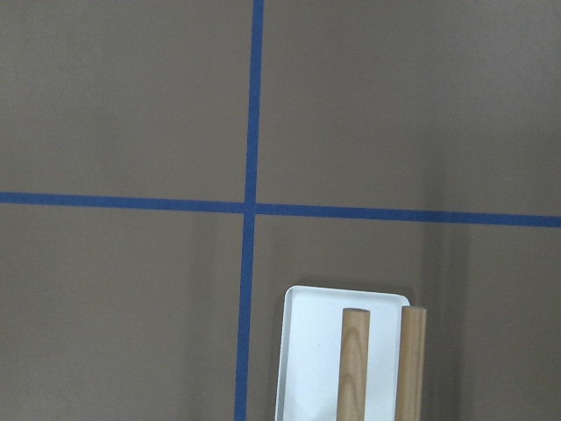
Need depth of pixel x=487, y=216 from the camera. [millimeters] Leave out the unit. 361
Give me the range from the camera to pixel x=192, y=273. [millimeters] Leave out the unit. 355
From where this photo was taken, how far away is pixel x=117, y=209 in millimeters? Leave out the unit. 360
